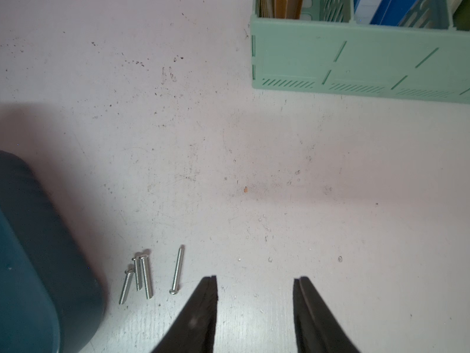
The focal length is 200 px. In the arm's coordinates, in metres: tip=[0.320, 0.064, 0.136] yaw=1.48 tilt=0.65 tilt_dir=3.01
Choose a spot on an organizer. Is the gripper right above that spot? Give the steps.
Organizer: pixel (424, 60)
Going straight down, the gripper lands at: (257, 247)
Offset right in the picture: about 0.158 m
Offset up in the picture: about 0.167 m
Picture right, in the arm's axes = (cos(yaw), sin(yaw)) = (cos(1.48), sin(1.48)) = (0.091, 0.996)
Picture up, in the arm's axes = (-sin(yaw), cos(yaw)) = (-0.996, 0.091)
Move = offset right * picture right + offset up * picture up = 0.158 * (0.091, 0.996) + 0.167 * (-0.996, 0.091) = (-0.152, 0.173) m
Target = tip + move = (0.320, 0.064) + (-0.152, 0.173) = (0.168, 0.237) m
Distance to move = sqrt((-0.152)^2 + 0.173^2) = 0.230 m
Lined up (within 0.02 m)? 0.230 >= 0.02, so no
